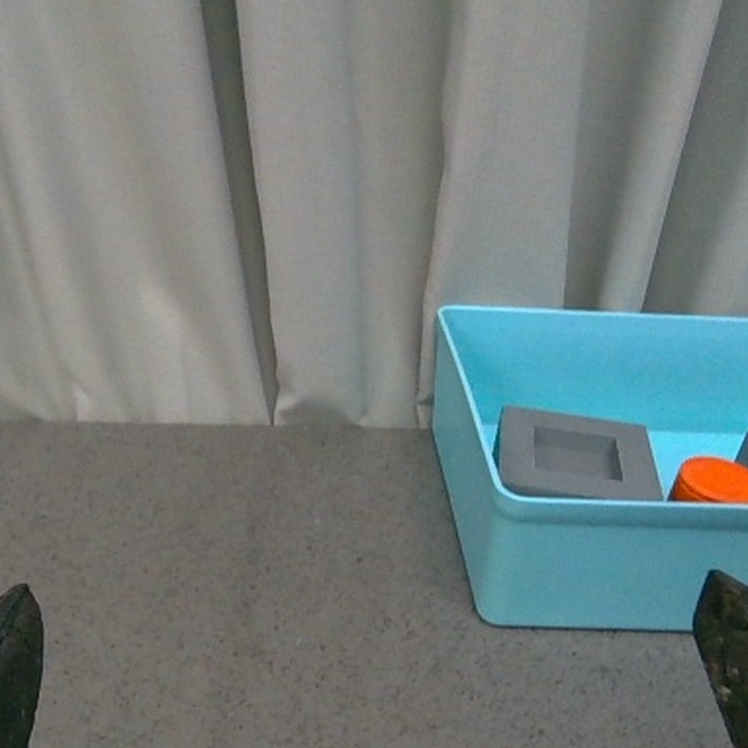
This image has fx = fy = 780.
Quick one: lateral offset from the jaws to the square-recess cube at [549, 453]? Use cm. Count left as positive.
-15.5
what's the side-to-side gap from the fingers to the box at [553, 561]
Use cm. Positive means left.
-13.6
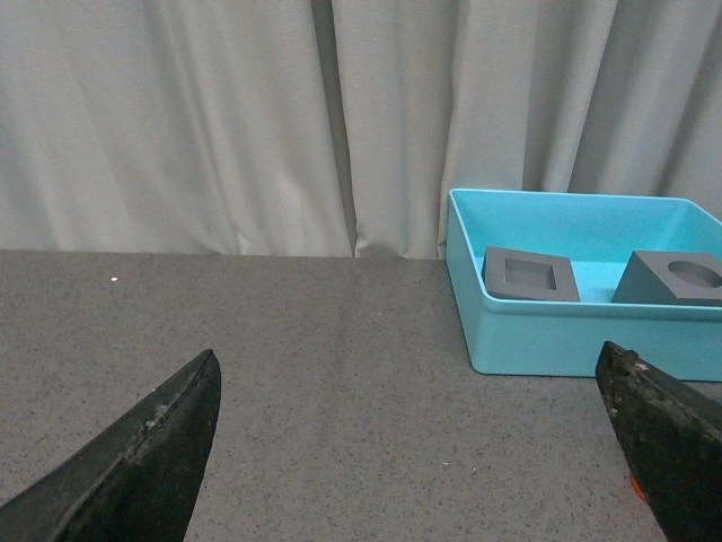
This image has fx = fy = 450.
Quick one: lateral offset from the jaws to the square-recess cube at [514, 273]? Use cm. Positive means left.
-15.8
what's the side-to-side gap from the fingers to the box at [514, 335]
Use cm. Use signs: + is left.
-13.5
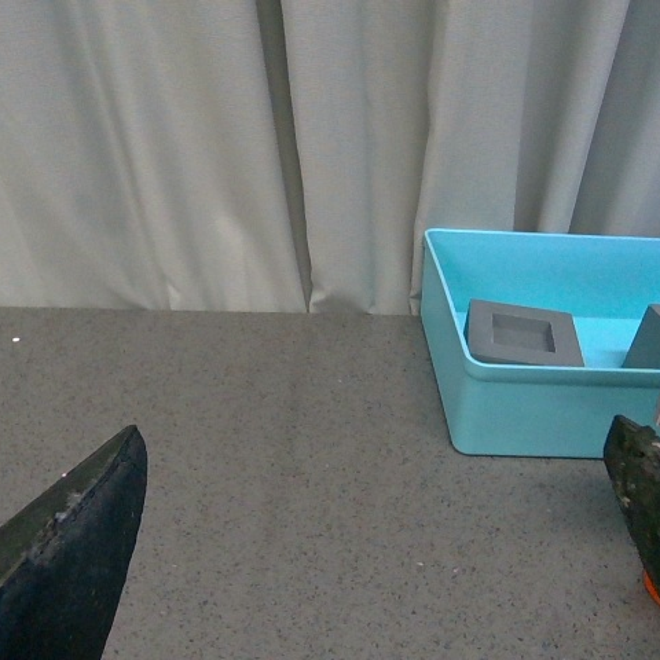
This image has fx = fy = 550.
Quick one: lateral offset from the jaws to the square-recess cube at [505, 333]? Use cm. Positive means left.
-15.8
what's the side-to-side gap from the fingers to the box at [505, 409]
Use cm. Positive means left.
-13.5
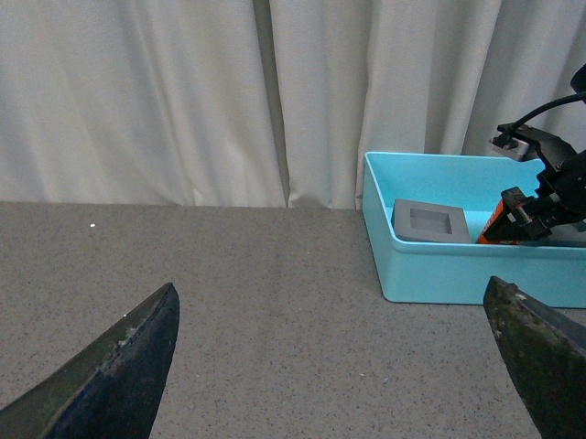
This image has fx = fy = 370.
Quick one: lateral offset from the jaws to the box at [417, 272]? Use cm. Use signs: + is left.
-13.5
